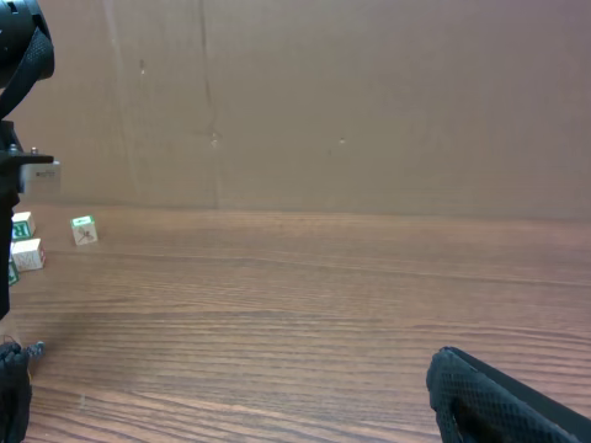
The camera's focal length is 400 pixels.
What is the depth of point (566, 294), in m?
0.412
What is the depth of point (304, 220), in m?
0.605
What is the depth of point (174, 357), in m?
0.359
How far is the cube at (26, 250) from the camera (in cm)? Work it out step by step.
Physical size: about 4.0 cm
Endpoints: (25, 240), (30, 270)
Apparent size = sqrt((30 - 25)^2 + (270 - 240)^2) = 30 px
Depth = focal length * physical size / apparent size = 400 * 4.0 / 30 = 53.3 cm
